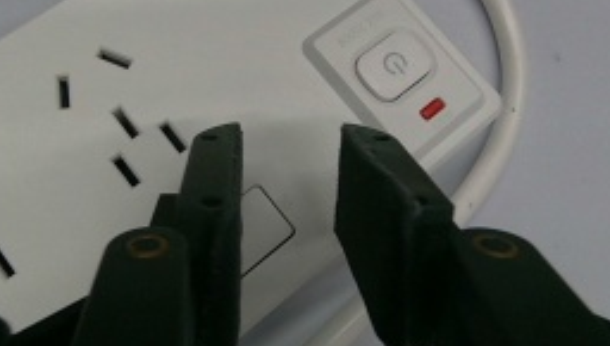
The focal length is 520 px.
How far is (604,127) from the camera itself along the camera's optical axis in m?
0.160

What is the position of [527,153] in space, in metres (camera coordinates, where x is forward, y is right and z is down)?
(0.154, 0.063, -0.005)

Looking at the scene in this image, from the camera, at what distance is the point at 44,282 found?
3.96 inches

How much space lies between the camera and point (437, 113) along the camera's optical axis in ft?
0.403

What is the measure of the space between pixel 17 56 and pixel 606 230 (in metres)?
0.160

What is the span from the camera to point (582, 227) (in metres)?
0.152

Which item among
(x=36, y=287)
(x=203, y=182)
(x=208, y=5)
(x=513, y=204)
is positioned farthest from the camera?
(x=513, y=204)

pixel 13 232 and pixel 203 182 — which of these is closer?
pixel 203 182

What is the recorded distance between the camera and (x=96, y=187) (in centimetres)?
10.7

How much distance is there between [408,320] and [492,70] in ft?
0.338

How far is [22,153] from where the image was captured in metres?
0.105

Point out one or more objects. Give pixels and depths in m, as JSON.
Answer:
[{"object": "strip", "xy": [25, 139], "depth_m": 0.106}, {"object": "white switch button", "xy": [394, 65], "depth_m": 0.122}, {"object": "small red light", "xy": [432, 108], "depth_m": 0.123}]

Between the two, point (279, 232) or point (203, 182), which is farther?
point (279, 232)

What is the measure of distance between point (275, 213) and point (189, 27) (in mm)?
48

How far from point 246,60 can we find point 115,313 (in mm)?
76

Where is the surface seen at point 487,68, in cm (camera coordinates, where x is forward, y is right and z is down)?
(15.7, 5.3, -3.1)

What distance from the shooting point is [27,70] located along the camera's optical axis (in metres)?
0.109

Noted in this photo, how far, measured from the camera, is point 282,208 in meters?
0.113
